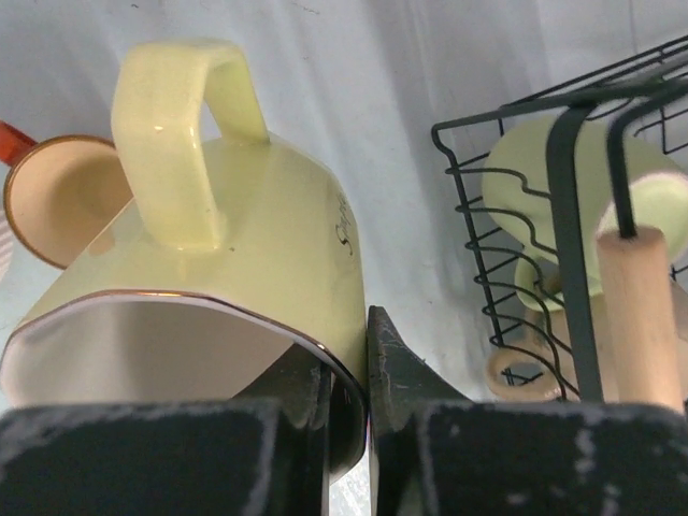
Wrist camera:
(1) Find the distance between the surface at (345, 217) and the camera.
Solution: 0.138 m
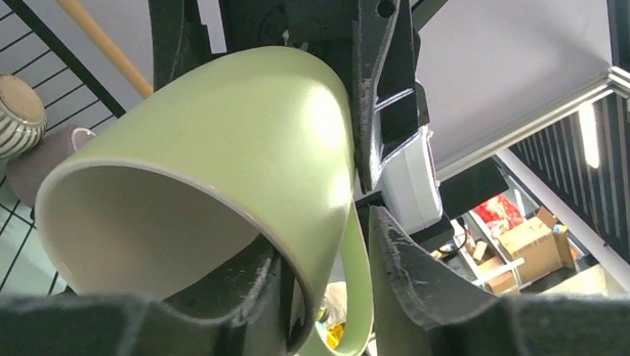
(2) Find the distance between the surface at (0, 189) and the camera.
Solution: 0.540 m
